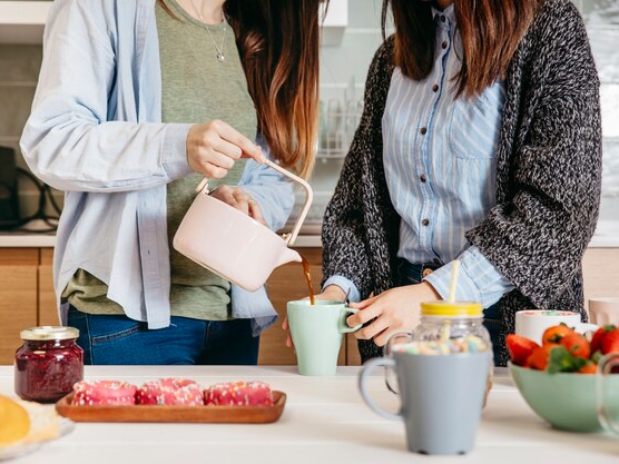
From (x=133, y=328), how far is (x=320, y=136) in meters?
1.67

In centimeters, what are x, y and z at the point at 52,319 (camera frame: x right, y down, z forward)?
(-75, 26, 236)

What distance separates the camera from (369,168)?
4.77ft

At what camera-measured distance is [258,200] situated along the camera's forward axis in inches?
59.8

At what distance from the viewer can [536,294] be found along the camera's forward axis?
1204mm

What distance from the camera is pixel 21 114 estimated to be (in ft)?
9.53

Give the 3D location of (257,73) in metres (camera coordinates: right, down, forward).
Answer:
(-0.10, -0.31, 1.60)

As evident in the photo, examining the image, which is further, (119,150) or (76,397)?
(119,150)

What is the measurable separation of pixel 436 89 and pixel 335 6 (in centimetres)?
131

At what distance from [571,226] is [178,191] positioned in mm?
662

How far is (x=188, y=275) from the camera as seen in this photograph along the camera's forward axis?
1.40 meters

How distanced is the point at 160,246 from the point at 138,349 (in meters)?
0.18

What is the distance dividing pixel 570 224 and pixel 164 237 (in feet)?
2.14

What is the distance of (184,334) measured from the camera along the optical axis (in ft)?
4.50

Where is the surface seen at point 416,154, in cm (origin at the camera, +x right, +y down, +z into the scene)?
(18, -13, 136)

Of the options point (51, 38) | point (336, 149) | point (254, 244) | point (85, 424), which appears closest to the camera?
point (85, 424)

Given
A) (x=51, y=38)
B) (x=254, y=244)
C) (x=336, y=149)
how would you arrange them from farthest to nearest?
(x=336, y=149), (x=51, y=38), (x=254, y=244)

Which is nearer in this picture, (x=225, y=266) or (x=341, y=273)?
(x=225, y=266)

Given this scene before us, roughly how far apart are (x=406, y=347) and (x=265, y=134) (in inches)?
36.2

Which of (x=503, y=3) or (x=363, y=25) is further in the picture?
(x=363, y=25)

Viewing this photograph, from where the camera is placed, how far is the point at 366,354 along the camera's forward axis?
145cm

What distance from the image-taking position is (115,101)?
137 centimetres

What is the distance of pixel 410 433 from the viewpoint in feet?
2.37
